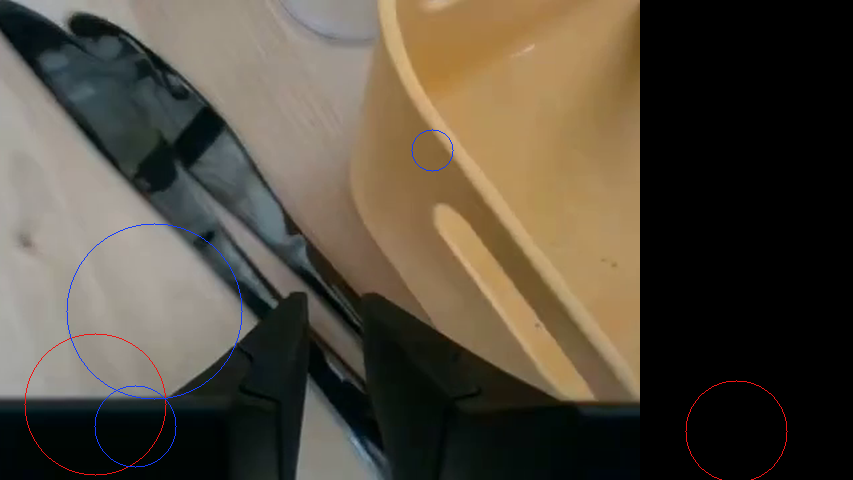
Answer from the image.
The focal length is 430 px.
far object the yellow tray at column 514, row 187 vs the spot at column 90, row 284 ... The yellow tray at column 514, row 187
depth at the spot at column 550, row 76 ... 6.9 inches
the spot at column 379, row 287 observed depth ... 5.8 inches
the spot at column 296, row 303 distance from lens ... 3.8 inches
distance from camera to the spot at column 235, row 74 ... 6.2 inches
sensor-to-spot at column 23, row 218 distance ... 5.2 inches
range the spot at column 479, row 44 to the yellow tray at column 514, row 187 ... 2.1 inches
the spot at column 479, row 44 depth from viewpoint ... 6.2 inches
